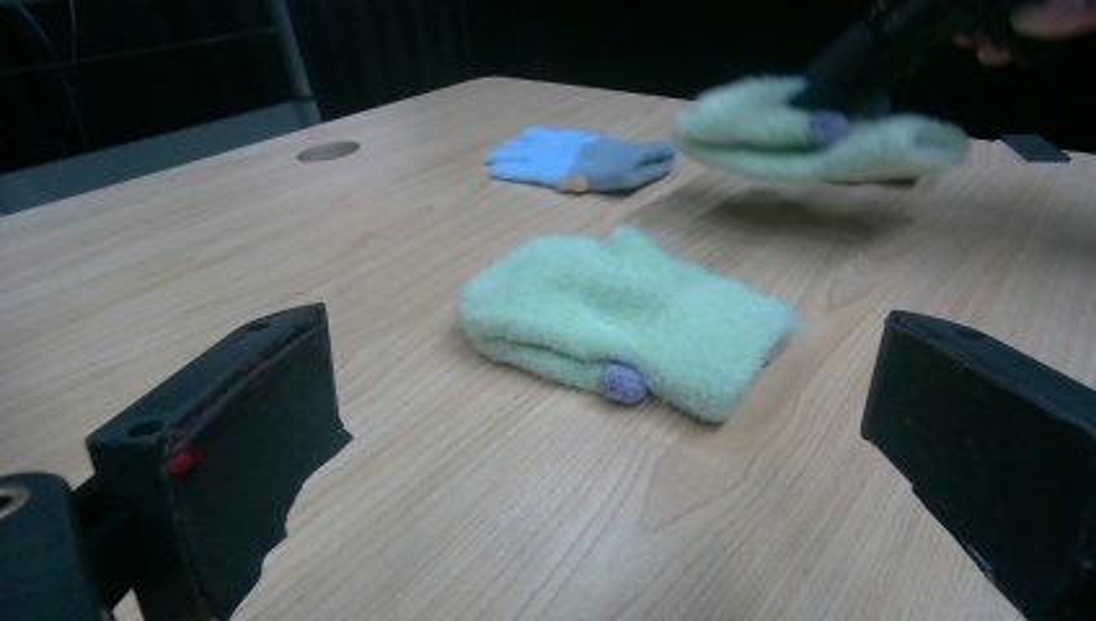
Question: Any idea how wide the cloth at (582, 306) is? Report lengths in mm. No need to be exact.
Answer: approx. 105 millimeters

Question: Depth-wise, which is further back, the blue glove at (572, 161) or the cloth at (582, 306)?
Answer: the blue glove

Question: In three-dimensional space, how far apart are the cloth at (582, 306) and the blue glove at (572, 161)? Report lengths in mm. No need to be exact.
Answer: approx. 175 millimeters

